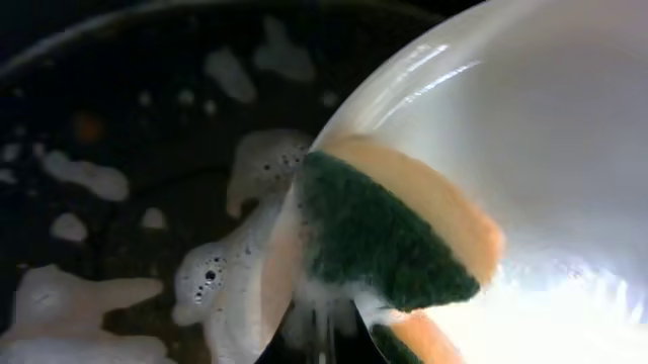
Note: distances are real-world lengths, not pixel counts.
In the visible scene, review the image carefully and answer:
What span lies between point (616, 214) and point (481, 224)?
5.0 centimetres

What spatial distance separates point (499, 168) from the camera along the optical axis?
0.113 metres

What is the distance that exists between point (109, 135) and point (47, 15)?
1.58 inches

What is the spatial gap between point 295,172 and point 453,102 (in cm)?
5.8

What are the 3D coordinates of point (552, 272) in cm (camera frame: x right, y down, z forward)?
(8.2, 3.2, 11.7)

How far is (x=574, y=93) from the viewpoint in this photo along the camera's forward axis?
109 millimetres

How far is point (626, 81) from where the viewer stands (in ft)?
0.354

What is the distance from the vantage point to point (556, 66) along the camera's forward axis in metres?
0.106

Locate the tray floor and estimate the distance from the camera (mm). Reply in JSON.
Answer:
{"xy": [92, 176], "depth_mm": 108}

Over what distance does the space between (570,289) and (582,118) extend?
0.061 m

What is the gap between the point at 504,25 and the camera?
0.102 m

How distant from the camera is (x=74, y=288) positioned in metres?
0.110

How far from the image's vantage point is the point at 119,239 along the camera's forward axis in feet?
0.362

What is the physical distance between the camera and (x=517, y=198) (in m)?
0.115

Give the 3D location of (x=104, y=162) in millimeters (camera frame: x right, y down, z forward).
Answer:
(-73, -7, 108)
